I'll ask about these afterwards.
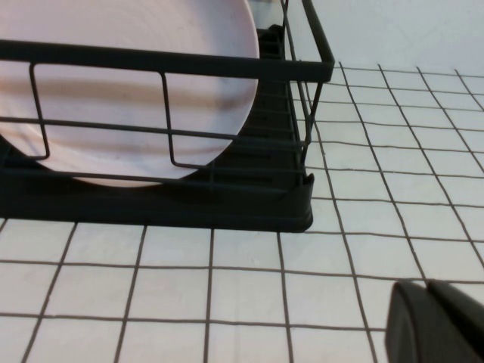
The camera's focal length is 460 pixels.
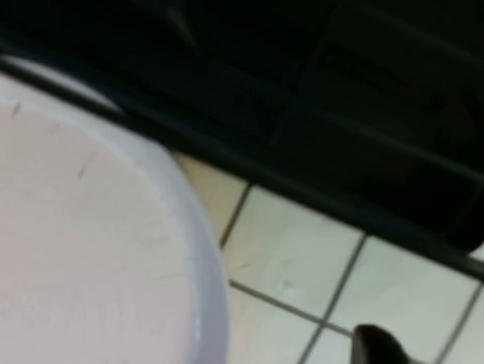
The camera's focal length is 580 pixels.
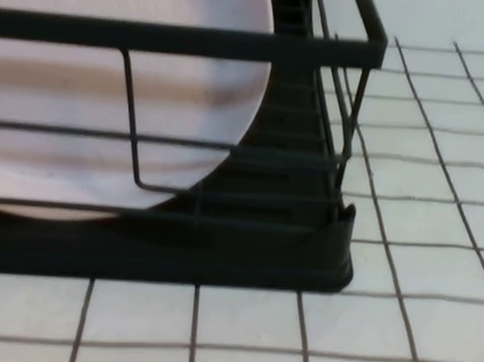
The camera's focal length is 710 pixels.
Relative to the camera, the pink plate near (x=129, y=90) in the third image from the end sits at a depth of 13 inches.
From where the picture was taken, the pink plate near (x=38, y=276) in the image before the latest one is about 10 inches away.
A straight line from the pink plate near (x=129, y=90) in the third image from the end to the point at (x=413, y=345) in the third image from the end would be 11 inches long.
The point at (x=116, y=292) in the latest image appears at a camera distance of 13 inches.
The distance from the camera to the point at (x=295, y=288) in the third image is 14 inches.
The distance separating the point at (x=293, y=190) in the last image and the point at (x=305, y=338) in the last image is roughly 3 inches.
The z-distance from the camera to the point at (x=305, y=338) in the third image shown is 13 inches.
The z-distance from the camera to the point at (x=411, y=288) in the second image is 10 inches.
